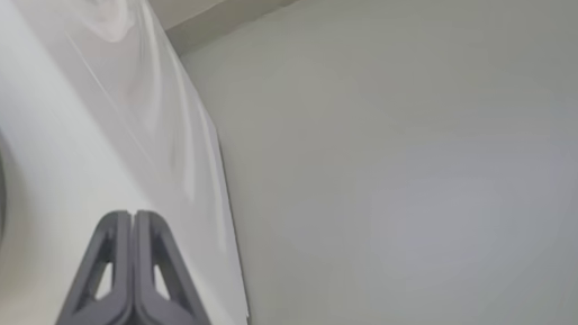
I want to know how far the spot at x=6, y=184 is from the spot at x=370, y=108. (in inches) Number only.
21.1

Q: distance between the spot at x=56, y=135 and the spot at x=389, y=152? (in inches) Number only.
18.1

Let me check the distance from the spot at x=359, y=9 to the spot at x=424, y=75. (in inches) Number only.
9.6

Is distance camera to the spot at x=359, y=9 smaller than 90 inches? Yes or no?
yes

